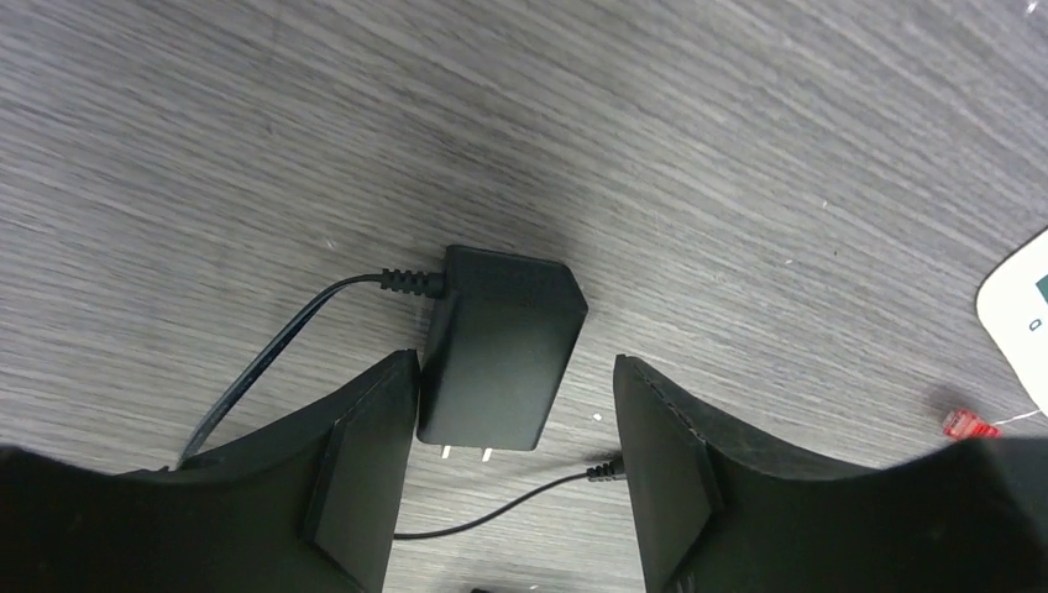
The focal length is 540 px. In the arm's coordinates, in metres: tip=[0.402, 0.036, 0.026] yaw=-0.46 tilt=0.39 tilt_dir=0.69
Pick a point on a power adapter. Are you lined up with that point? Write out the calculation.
Power adapter: at (501, 351)
Where the gripper would land: (512, 363)
Error right in the image: about -0.005 m
Error up in the image: about 0.015 m
Image right, in the arm's axes = (cos(yaw), sin(yaw)) = (cos(-0.46), sin(-0.46)) = (0.896, -0.444)
Image up, in the arm's axes = (-sin(yaw), cos(yaw)) = (0.444, 0.896)
Move = error right * image right + error up * image up = -0.005 * (0.896, -0.444) + 0.015 * (0.444, 0.896) = (0.002, 0.016) m
New position = tip + move = (0.402, 0.036) + (0.002, 0.016) = (0.404, 0.052) m
Distance to move = sqrt(0.002^2 + 0.016^2) = 0.016 m
Lined up (within 0.02 m)? 0.016 < 0.02, so yes
